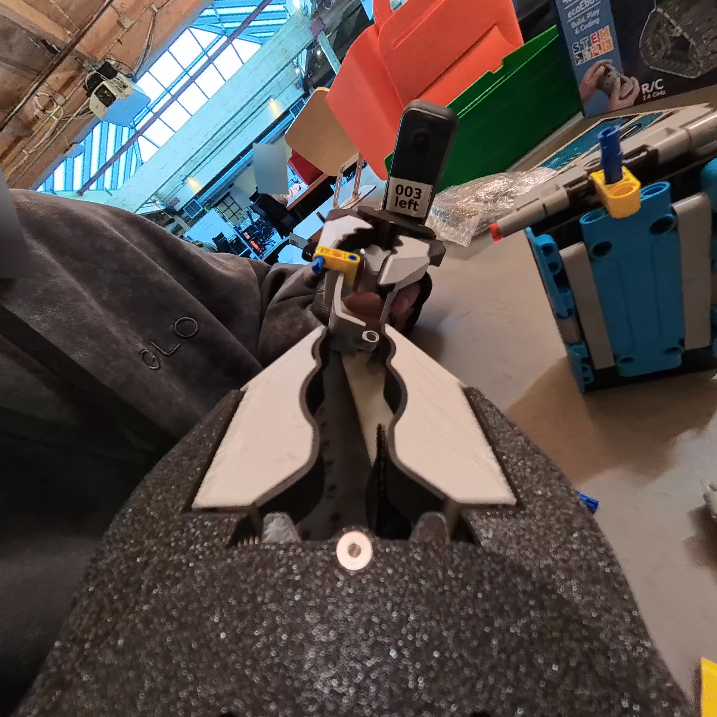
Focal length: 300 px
- Taking depth into account, what's the distance between point (x=127, y=62) and point (x=461, y=139)?
- 5343 millimeters
- Which is nearer in depth, point (x=689, y=181) or point (x=418, y=5)?
- point (x=689, y=181)
- Where along the depth axis is point (x=78, y=42), counting from the camera?
- 3184 millimeters
- depth of point (x=420, y=492)
- 68 millimeters
- Tell me the distance from the viewpoint to point (x=127, y=62).
- 3571 millimeters
- How far is point (x=689, y=181) to point (x=420, y=492)?
- 132 millimeters
- Estimate the camera's range to point (x=461, y=139).
- 421 millimeters
